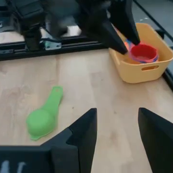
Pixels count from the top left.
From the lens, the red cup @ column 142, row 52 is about 42.8 cm away.
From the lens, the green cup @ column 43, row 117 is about 32.9 cm away.
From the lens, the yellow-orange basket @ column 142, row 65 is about 35.9 cm away.
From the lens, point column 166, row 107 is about 35.9 cm away.
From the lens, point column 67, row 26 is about 20.2 cm away.
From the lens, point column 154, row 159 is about 7.7 cm away.
